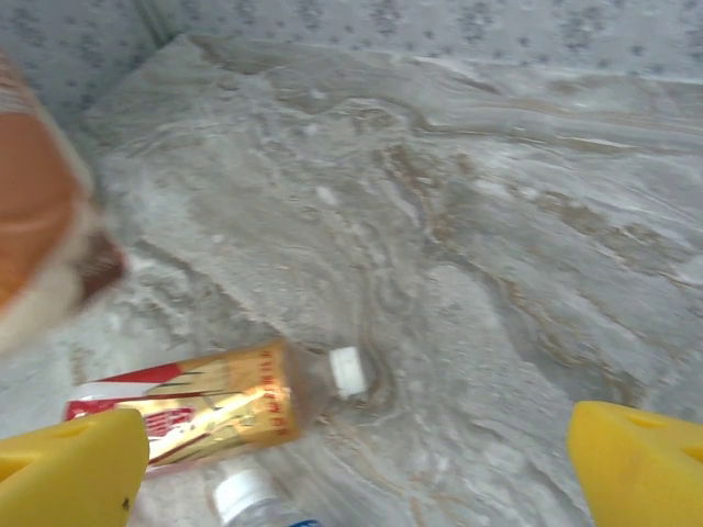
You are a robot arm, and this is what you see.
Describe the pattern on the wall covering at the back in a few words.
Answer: Bluish-grey floral motifs on a pale background
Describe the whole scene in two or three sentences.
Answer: A gold and red bottle with a white cap lies on a grey and brown marbled surface, with part of another white-capped bottle below it. A blurry orange-brown and white object is close to the camera at the left, and yellow gripper fingers show at the lower left and right. Patterned pale wall covering runs along the back.
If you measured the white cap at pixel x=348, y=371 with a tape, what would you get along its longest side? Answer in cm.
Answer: 3.0 cm
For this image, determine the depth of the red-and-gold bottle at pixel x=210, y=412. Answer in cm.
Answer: 24.7 cm
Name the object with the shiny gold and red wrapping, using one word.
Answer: Bottle
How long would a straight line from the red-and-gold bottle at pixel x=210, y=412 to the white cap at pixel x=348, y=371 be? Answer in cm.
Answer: 8.4 cm
